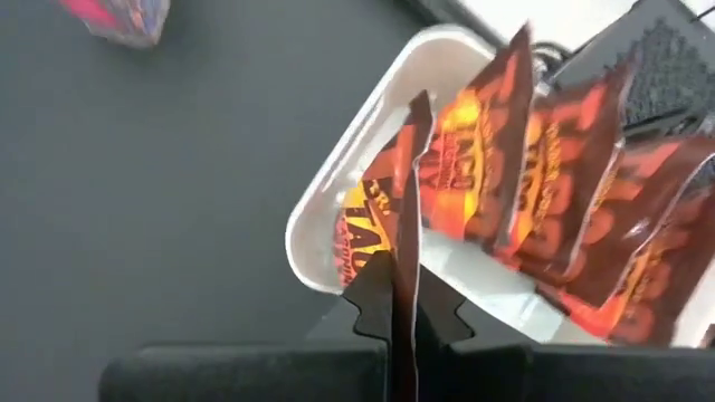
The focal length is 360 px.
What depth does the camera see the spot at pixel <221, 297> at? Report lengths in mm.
236 mm.
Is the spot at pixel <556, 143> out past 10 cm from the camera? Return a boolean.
True
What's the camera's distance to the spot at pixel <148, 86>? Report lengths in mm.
240 mm.
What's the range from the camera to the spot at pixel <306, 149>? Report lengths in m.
0.246 m.
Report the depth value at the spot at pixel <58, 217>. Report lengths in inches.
9.1 in.
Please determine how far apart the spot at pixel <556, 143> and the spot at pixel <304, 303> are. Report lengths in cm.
17.5 cm.
